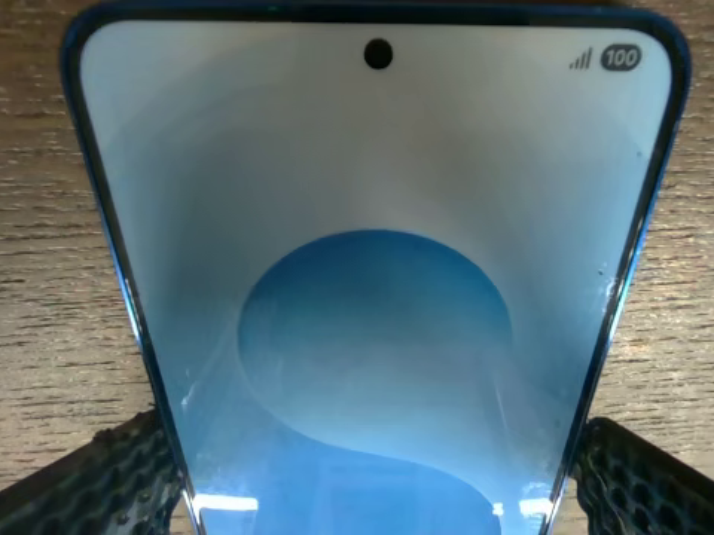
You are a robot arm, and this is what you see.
[INFO] the spot at pixel <446, 464> rearward offset from the spot at pixel <271, 79>: 29mm
[INFO] direct distance the spot at pixel <192, 358>–the spot at pixel <186, 69>: 43mm
[INFO] the spot at pixel <186, 69> depth: 57mm
[INFO] the spot at pixel <87, 211> z-depth: 77mm
